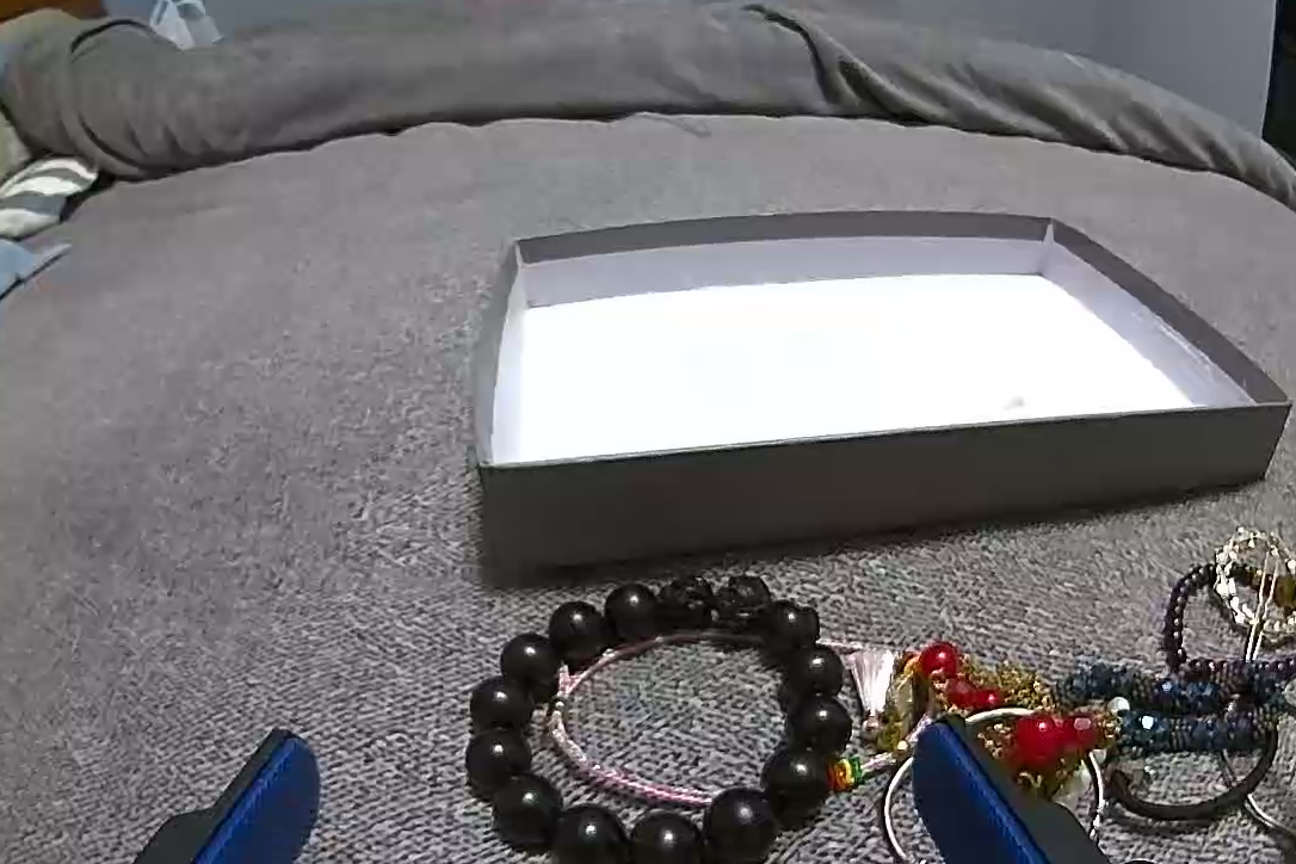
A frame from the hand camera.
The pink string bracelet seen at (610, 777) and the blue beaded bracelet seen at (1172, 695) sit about 14.1 cm from each other.
